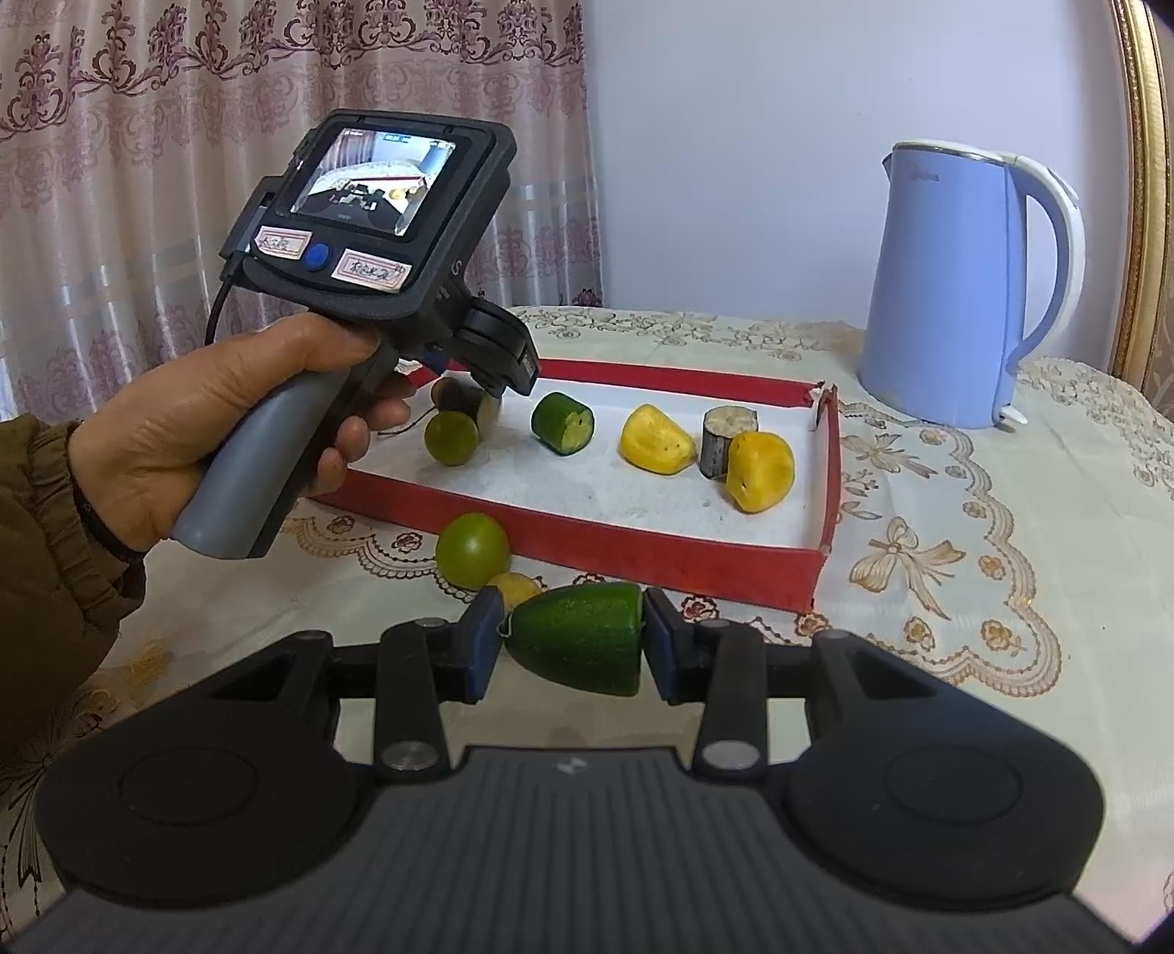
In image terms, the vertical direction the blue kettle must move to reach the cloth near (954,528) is down.
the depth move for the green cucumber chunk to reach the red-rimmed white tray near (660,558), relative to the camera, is closer
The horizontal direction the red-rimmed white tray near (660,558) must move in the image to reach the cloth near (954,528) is right.
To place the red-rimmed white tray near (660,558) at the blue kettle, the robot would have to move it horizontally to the right in the image.
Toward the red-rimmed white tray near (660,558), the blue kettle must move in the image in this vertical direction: down.
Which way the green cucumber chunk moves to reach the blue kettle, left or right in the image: right.
